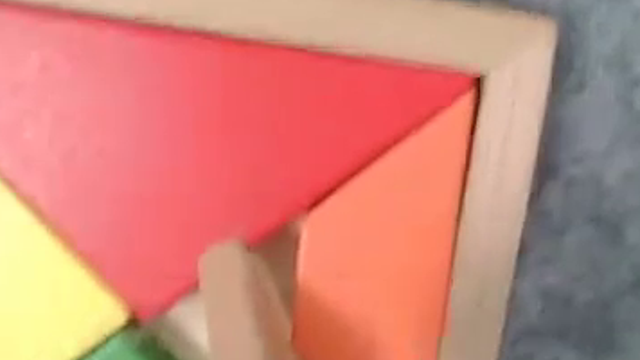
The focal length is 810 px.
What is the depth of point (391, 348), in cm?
13.9
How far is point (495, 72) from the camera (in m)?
0.13
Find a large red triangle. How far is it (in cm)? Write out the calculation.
Location: (160, 143)
Endpoints: (118, 291), (160, 28)
Span in the image = √((160 − 118)² + (291 − 28)²) = 266 px
Real span ≈ 4.3 cm
Distance = focal length × real span ÷ span in the image = 810 × 4.3 ÷ 266 = 13.1 cm
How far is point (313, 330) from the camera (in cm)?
13.8
